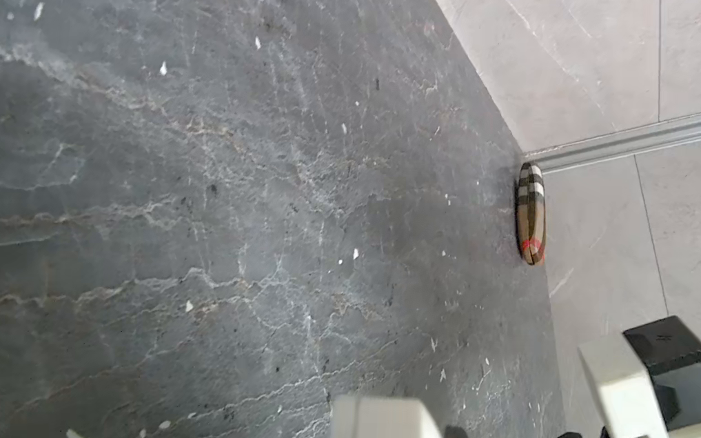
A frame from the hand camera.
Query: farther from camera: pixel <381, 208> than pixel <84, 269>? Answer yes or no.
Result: yes
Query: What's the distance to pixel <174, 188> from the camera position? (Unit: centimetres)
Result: 17.0
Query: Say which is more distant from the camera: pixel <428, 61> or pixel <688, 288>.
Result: pixel <688, 288>
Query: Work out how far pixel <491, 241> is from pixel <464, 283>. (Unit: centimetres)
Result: 11.8
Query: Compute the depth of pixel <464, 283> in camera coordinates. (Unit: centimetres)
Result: 41.0
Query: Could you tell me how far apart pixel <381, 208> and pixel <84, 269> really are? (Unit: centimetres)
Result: 18.7
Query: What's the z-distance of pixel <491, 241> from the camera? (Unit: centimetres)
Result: 50.9
